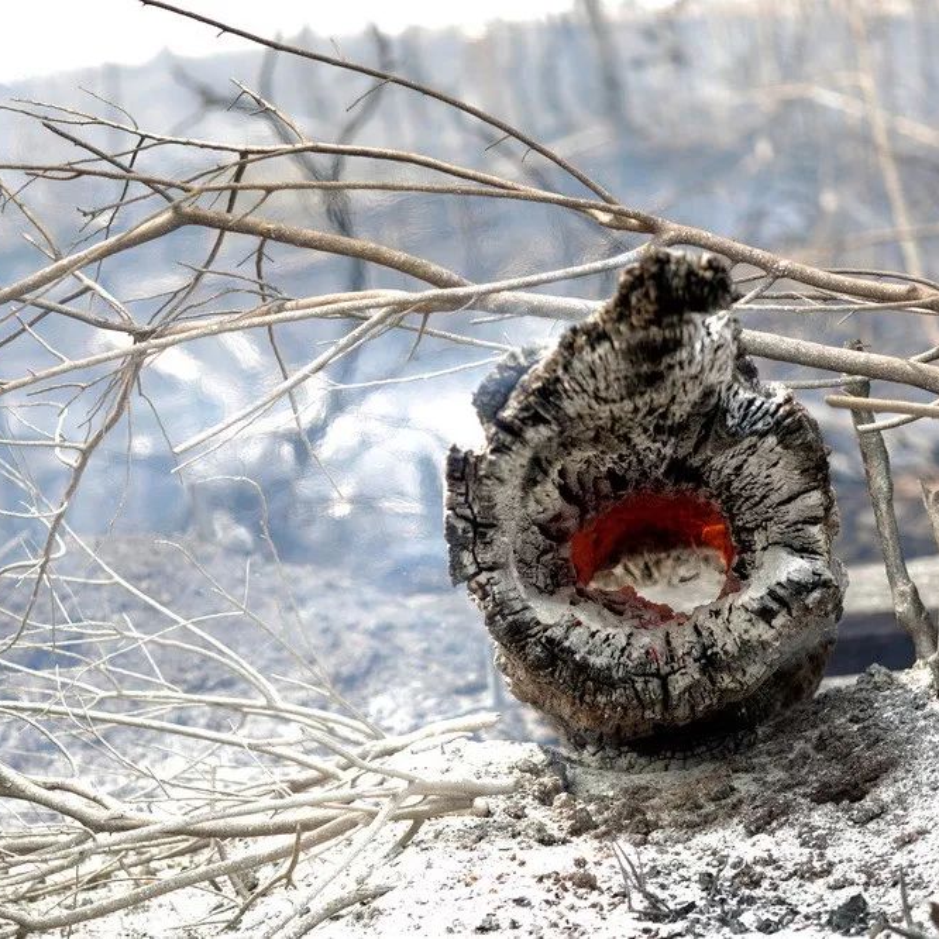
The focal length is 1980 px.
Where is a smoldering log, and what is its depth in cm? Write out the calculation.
Position in the image: (649, 522)
Endpoints: (623, 272), (670, 746)
Apparent size = √((670 − 623)² + (746 − 272)²) = 476 px
Actual size ≈ 36.0 cm
Distance from the camera = focal length × actual size ÷ apparent size = 1980 × 36.0 ÷ 476 = 149.7 cm
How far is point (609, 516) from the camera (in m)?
1.55
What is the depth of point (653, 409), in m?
1.48
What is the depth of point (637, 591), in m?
1.56
